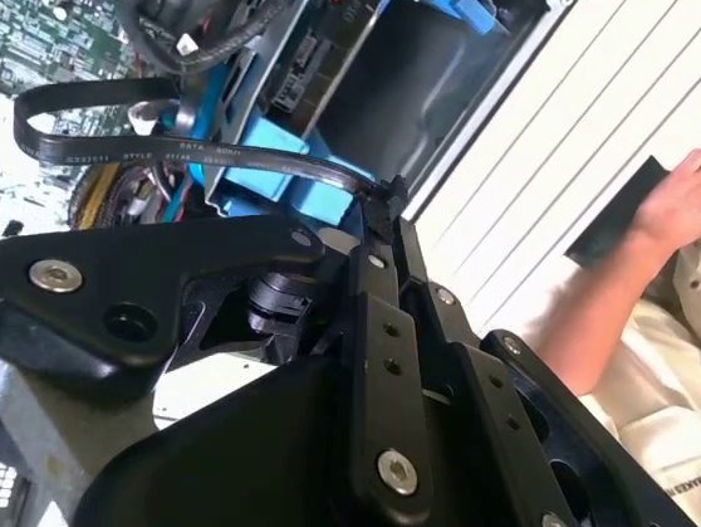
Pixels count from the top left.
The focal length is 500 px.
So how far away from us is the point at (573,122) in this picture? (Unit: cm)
~39.6 cm
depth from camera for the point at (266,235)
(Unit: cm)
~10.6 cm
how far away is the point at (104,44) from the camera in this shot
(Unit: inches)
~10.3 in
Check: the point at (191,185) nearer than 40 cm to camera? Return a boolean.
true
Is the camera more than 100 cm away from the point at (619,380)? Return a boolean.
false
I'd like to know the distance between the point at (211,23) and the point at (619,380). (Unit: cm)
~62.0 cm
